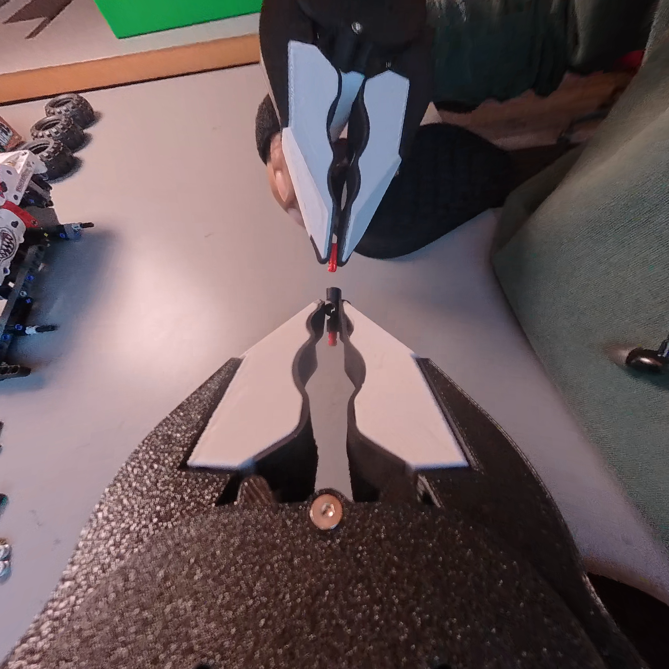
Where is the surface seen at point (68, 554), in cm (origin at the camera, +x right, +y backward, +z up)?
(-15.5, -16.3, -12.8)

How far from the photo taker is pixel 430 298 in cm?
22.0

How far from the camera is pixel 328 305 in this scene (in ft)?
0.473

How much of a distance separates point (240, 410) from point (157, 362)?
17.8 cm

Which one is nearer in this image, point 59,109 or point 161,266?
point 161,266

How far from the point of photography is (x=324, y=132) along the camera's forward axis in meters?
0.138

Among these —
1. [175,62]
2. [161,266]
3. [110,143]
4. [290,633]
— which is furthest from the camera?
[175,62]

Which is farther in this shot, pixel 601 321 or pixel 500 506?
pixel 601 321

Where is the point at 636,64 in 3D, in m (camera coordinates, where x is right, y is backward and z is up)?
(1.468, -1.366, 1.315)

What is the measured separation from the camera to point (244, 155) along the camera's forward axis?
1.093 ft

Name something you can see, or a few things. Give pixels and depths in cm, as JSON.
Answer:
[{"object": "short red pin", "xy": [332, 263], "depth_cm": 14.8}, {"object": "grey table", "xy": [145, 253], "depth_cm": 27.2}, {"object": "small black connector", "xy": [333, 294], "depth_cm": 14.9}]

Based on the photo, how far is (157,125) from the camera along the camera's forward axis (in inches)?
15.11

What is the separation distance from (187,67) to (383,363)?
1.985ft

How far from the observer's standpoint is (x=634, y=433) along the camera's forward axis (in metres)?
0.139

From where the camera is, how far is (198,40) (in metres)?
0.423

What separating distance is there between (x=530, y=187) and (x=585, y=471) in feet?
0.730

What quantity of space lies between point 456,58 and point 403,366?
0.285m

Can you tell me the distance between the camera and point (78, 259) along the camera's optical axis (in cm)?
27.6
